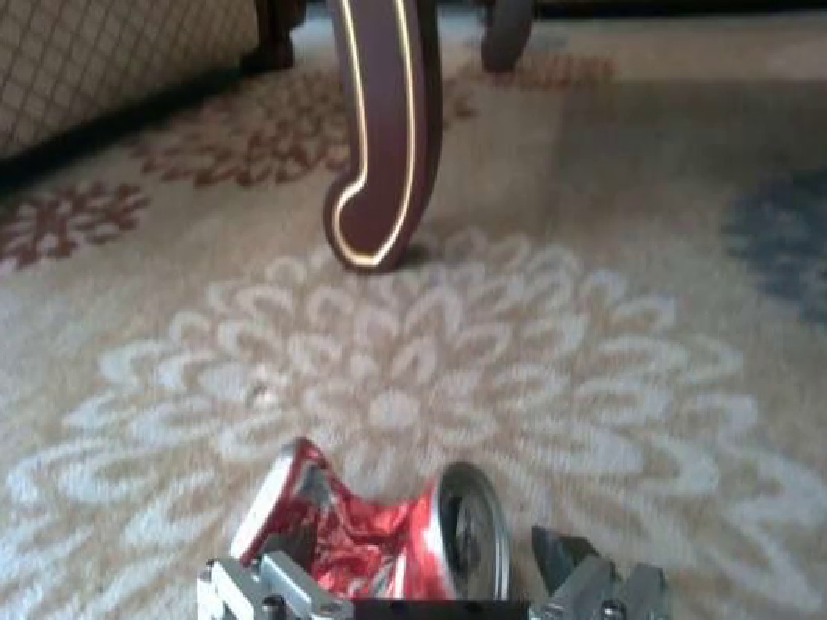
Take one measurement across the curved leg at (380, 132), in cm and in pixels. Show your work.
Actual size ≈ 7.1 cm
Edge pixels: (349, 132), (440, 133)
Size in the image = sqrt((440 - 349)^2 + (133 - 132)^2) = 91 px
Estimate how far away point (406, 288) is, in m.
0.409
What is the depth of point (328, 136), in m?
0.729
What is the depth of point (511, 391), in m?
0.314
